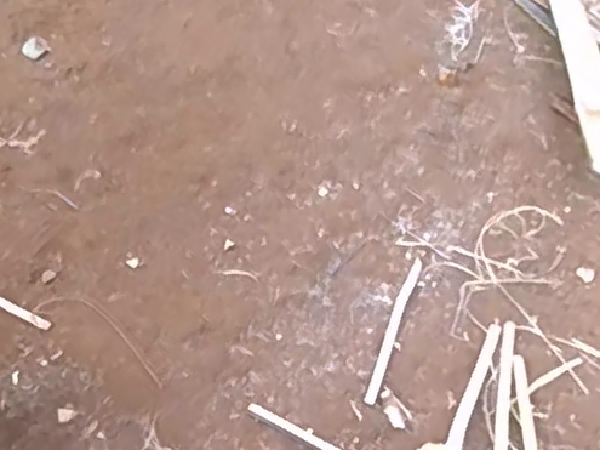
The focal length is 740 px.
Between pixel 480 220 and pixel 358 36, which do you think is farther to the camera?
pixel 358 36

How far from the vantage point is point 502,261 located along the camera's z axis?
99.3cm

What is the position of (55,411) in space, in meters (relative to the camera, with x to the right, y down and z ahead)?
(-0.266, 0.203, 0.788)

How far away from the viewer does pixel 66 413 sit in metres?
0.787

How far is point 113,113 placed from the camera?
43.32 inches

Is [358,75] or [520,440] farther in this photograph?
[358,75]

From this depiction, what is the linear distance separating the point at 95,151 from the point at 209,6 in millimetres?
413

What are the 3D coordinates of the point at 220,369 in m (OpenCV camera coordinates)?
(-0.092, 0.165, 0.848)

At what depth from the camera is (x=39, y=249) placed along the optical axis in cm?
92.0

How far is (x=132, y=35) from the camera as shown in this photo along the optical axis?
4.050ft

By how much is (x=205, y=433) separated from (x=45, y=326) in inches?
9.19

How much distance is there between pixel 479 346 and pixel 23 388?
1.725 ft

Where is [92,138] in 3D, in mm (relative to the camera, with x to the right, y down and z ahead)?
(-299, -124, 1054)

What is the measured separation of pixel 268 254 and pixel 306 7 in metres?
0.585

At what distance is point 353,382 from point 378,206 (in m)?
0.280

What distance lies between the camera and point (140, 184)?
1.012 m

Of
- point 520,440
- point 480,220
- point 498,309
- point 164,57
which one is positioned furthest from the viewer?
point 164,57

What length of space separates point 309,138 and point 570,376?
476 millimetres

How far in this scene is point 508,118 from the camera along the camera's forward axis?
1206 millimetres

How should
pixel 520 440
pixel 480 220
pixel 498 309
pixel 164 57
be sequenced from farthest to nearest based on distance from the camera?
pixel 164 57 > pixel 480 220 > pixel 498 309 > pixel 520 440

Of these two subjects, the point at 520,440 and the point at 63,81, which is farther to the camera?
the point at 63,81

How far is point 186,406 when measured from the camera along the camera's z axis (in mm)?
815

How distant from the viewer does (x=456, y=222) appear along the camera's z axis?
40.59 inches
